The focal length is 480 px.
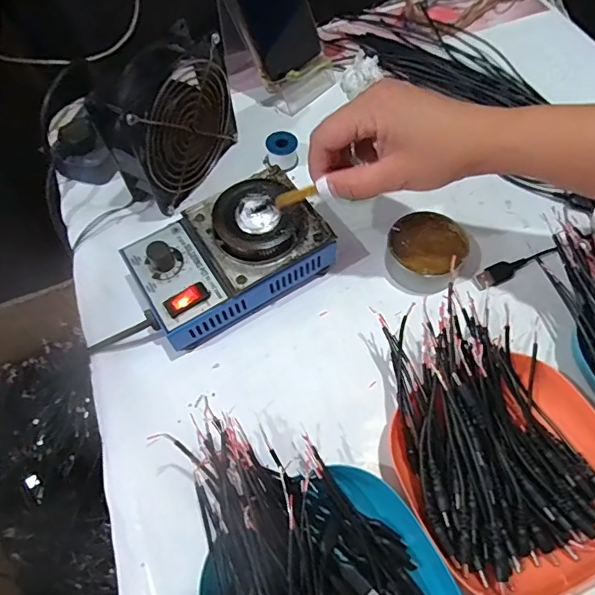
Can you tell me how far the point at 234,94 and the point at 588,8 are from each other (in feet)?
2.020

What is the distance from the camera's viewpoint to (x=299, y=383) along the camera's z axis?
37.0 cm

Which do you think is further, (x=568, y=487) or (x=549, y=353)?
(x=549, y=353)

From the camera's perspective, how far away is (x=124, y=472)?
33.8 cm

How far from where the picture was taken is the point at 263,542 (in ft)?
0.931

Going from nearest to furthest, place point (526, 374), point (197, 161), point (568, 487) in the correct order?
point (568, 487) → point (526, 374) → point (197, 161)

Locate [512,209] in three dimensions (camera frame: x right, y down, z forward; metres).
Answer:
(0.194, -0.079, 0.437)

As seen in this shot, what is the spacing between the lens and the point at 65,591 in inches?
24.90

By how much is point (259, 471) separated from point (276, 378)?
89 mm

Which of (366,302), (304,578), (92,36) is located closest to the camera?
(304,578)

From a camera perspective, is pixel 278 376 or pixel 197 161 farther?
pixel 197 161

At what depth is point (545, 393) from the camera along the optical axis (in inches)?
13.71

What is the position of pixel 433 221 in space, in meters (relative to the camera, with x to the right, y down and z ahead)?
(0.115, -0.065, 0.410)

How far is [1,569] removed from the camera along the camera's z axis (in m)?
0.658

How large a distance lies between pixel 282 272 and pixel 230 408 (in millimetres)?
111

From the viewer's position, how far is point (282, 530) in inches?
11.28

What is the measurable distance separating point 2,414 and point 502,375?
66.8 cm

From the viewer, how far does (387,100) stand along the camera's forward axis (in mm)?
303

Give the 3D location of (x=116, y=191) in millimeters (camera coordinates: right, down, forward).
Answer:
(-174, -102, 465)

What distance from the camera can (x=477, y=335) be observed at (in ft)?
1.096

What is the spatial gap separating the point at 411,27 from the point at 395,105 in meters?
0.325

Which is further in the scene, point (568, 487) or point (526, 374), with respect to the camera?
point (526, 374)

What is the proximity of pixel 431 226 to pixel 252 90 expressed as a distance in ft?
0.843
